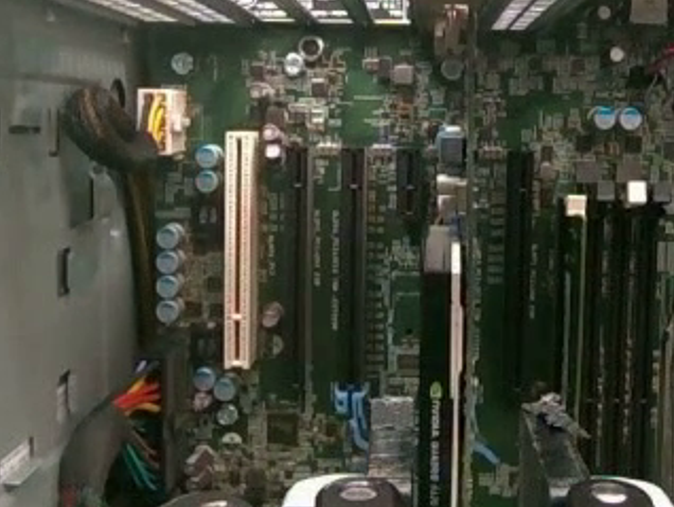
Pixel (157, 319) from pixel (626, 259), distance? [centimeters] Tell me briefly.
About 17.6 cm, straight-line.
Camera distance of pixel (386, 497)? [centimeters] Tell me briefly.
11.2 cm or so.
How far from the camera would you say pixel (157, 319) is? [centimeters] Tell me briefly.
About 32.6 cm from the camera.
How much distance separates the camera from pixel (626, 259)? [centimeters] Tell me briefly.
It's about 30.2 cm away.
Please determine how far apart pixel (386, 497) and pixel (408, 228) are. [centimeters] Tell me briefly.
Approximately 20.6 cm.
